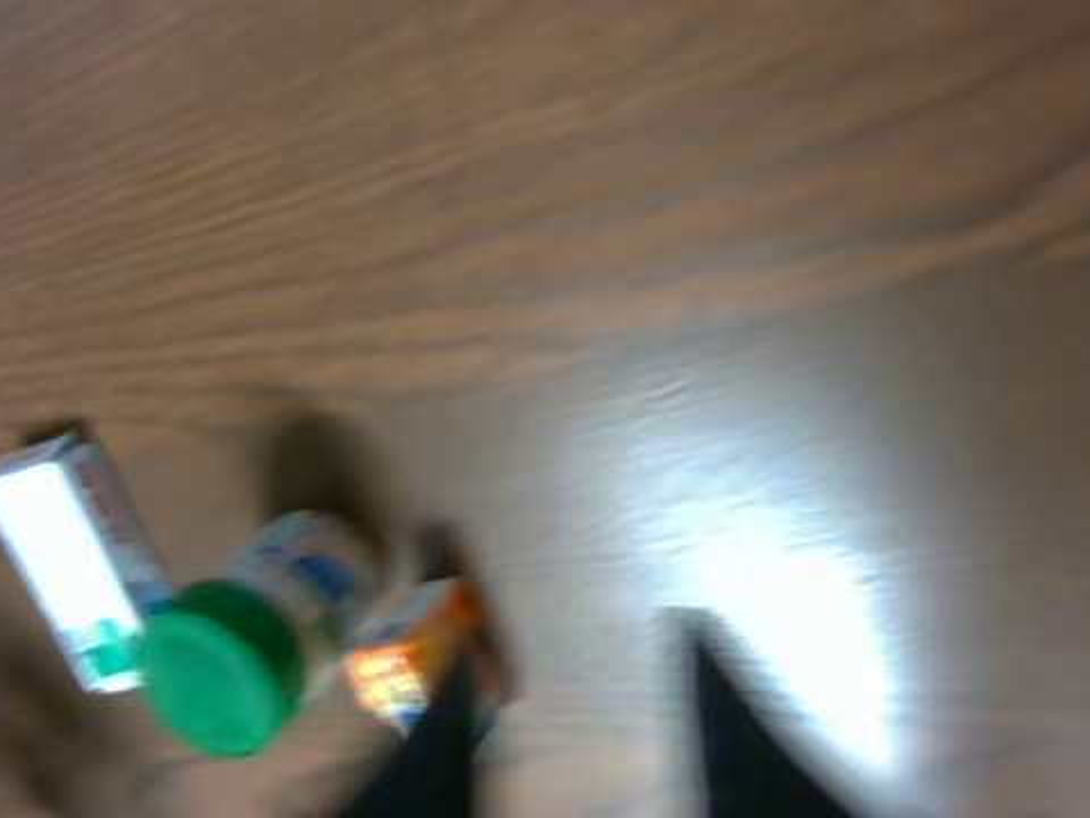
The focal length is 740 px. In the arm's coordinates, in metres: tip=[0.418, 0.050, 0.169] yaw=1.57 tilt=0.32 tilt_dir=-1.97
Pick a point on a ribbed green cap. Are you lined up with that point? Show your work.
Ribbed green cap: pixel (221, 657)
Spot straight below the gripper: (719, 357)
Error right in the picture ~ -0.162 m
Error up in the picture ~ -0.105 m
Picture right, in the arm's axes = (cos(yaw), sin(yaw)) = (cos(1.57), sin(1.57)) = (0.001, 1.000)
Picture up, in the arm's axes = (-sin(yaw), cos(yaw)) = (-1.000, 0.001)
Move = error right * picture right + error up * picture up = -0.162 * (0.001, 1.000) + (-0.105) * (-1.000, 0.001) = (0.105, -0.162) m
New position = tip + move = (0.418, 0.050) + (0.105, -0.162) = (0.523, -0.112) m
Distance to move = sqrt(0.105**2 + (-0.162)**2) = 0.193 m
Lined up (within 0.02 m)? 0.193 >= 0.02, so no
